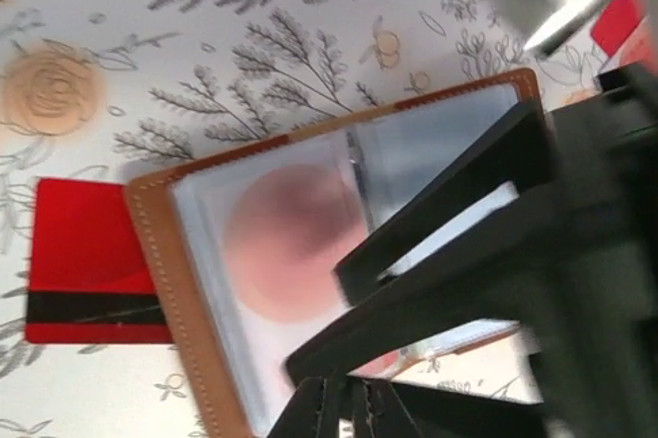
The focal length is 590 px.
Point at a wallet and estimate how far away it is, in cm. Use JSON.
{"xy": [376, 151], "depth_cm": 22.2}
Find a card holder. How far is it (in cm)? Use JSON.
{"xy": [156, 219], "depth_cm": 19.3}
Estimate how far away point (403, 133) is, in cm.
22.5
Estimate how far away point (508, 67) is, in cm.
24.6
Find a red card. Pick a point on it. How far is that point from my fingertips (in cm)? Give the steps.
Where the fingertips would meet: pixel (348, 410), depth ≈ 9.5 cm
Red card: pixel (92, 301), depth ≈ 19.4 cm
Forward = object depth - fingertip depth = 19.4 - 9.5 = 9.9 cm
Right of the fingertips ≈ -8.3 cm
Down from the fingertips ≈ 0.0 cm
Distance = √(forward² + right² + down²) = √(9.9² + (-8.3)² + 0.0²) = 12.9 cm
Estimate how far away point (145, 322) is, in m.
0.20
